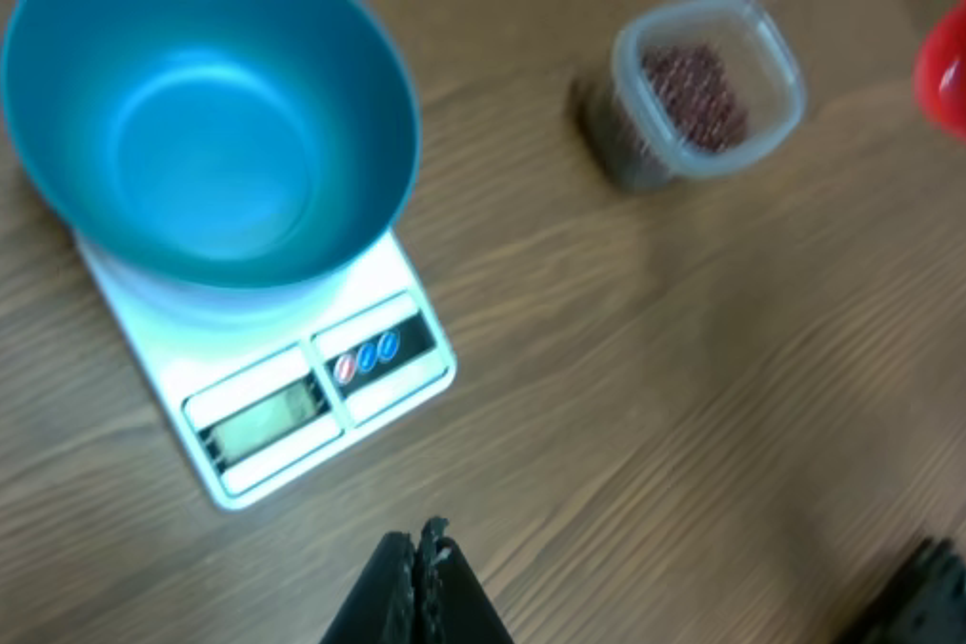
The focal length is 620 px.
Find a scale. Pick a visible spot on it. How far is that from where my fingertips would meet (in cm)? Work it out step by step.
Where the fingertips would meet: at (418, 563), depth: about 9.5 cm
Scale: at (284, 368), depth: about 32.3 cm
Forward = object depth - fingertip depth = 32.3 - 9.5 = 22.8 cm
Right of the fingertips: about -7.2 cm
Down from the fingertips: about -2.1 cm
Straight-line distance = sqrt(forward^2 + right^2 + down^2) = sqrt(22.8^2 + (-7.2)^2 + (-2.1)^2) = 24.0 cm
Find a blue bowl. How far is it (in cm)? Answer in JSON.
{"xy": [214, 115], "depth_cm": 31.5}
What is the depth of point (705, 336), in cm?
47.1
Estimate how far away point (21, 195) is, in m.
0.312
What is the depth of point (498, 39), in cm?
45.6
